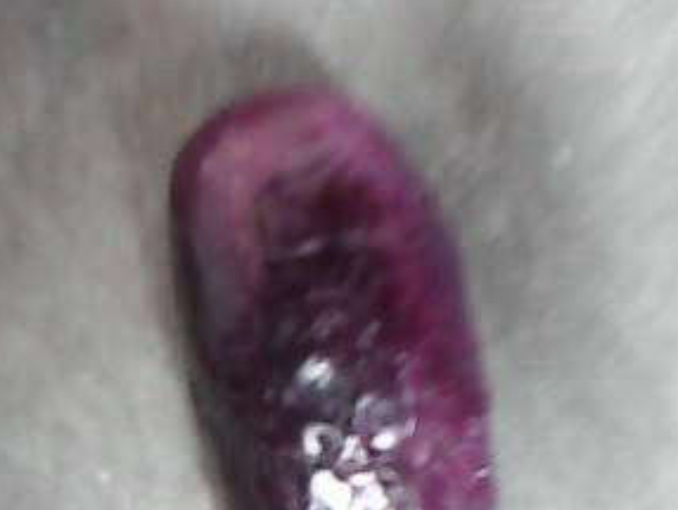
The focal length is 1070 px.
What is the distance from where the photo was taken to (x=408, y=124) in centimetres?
18.4

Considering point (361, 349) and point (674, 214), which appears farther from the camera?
point (674, 214)

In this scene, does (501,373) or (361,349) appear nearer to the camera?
(361,349)

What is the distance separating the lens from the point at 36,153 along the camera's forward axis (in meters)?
0.173

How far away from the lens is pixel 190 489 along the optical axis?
173 millimetres

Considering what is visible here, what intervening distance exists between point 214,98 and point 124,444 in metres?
0.058

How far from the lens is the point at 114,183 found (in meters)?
0.175

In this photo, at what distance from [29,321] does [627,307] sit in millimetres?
102

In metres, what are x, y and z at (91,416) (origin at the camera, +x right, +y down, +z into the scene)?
(-0.039, 0.026, 0.171)

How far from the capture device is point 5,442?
0.168m

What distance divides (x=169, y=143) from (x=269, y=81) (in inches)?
0.77

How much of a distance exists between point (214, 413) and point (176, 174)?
0.128ft

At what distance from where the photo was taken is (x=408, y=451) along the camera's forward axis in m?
0.156

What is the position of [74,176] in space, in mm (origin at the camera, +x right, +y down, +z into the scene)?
(-42, -13, 174)

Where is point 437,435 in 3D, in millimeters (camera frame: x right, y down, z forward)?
(14, 27, 157)

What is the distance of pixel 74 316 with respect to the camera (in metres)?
0.172

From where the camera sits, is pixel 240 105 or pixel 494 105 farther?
pixel 494 105

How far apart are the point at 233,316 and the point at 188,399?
2.6 centimetres

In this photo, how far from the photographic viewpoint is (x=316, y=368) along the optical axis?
0.504 feet

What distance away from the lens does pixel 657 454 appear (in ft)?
0.618

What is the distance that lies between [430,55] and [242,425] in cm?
7.3
